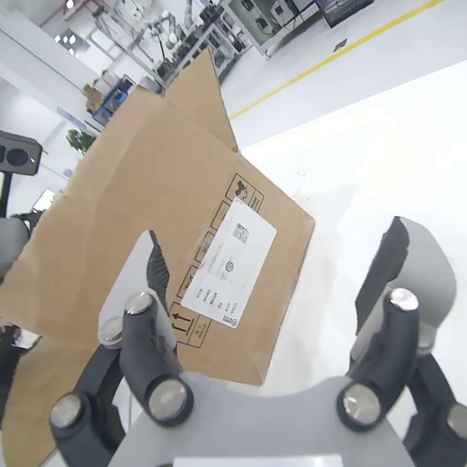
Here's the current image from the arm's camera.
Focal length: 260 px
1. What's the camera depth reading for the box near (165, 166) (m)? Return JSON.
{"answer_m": 0.245}
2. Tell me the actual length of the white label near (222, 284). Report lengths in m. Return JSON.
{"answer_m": 0.129}
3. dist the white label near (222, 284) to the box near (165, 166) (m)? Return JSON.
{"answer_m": 0.134}
